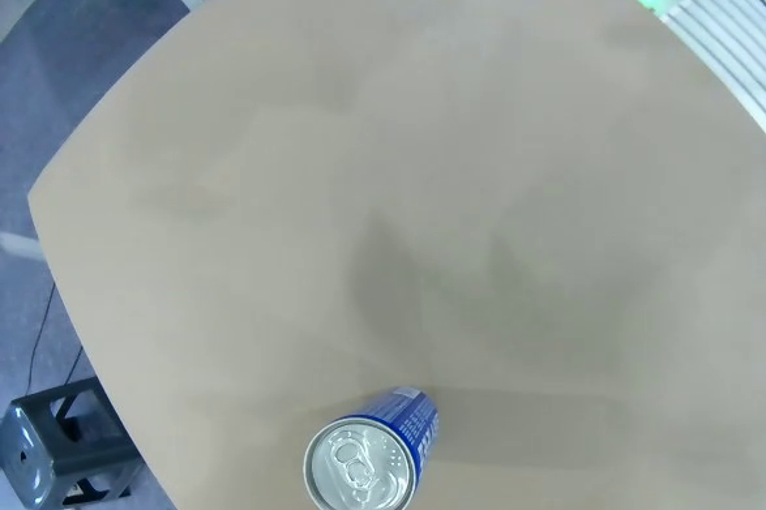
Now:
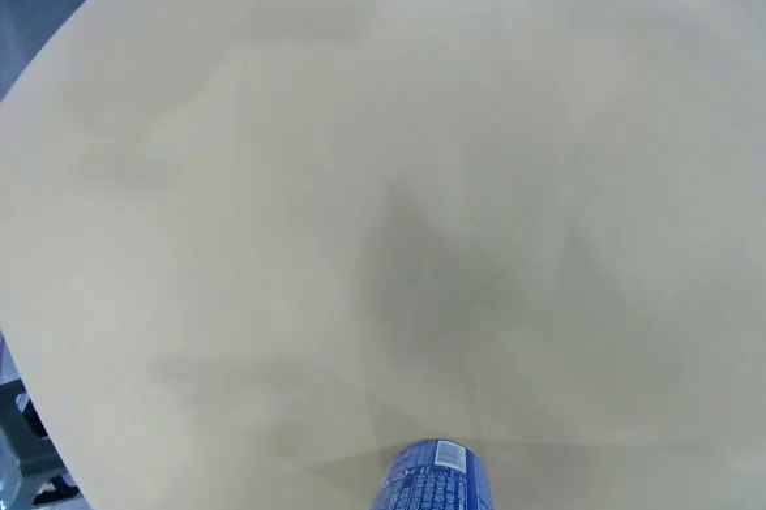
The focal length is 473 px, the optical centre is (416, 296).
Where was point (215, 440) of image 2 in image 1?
[244, 365]
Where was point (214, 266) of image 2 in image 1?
[250, 229]
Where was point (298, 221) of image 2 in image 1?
[308, 195]
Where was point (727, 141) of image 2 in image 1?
[615, 122]
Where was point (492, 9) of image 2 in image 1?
[435, 46]
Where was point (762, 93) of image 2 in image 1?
[645, 83]
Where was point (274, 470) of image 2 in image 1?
[288, 387]
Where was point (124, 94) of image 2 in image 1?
[184, 110]
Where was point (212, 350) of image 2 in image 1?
[245, 292]
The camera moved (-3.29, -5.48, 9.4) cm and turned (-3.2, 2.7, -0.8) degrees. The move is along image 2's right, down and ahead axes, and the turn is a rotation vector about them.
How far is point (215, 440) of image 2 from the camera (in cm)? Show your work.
Same point in image 1: (244, 365)
Lens distortion: too large to triangulate
Depth by eye ≈ 26.2 cm
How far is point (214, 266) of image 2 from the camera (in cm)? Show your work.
Same point in image 1: (250, 229)
Lens distortion: too large to triangulate
Depth by eye ≈ 23.3 cm
